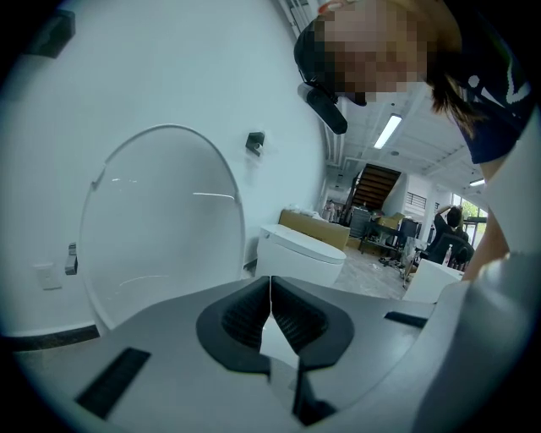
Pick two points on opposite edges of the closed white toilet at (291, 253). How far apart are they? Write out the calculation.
Real size ≈ 67.2 cm
Endpoints: (257, 249), (344, 260)
Size in the image = √((344 − 257)² + (260 − 249)²) = 88 px
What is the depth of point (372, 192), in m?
4.04
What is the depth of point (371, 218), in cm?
330.8
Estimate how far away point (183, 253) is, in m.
0.25
